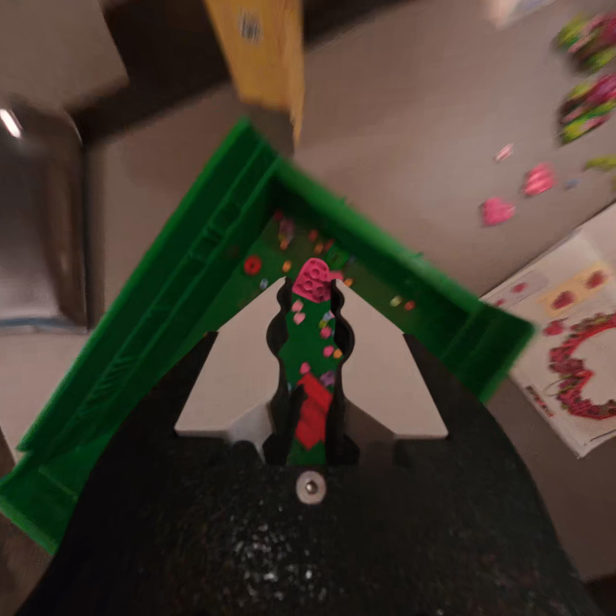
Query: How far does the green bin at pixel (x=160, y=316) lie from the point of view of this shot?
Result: 19.9 cm from the camera.
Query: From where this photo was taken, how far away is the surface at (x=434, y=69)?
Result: I'd say 24.4 cm.
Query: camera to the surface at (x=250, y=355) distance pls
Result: Approximately 8.5 cm.
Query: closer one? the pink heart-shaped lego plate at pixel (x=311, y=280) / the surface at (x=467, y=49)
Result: Pretty sure it's the pink heart-shaped lego plate at pixel (x=311, y=280).
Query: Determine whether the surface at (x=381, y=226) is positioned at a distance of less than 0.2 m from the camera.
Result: no
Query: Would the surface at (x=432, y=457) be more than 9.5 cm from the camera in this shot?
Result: no
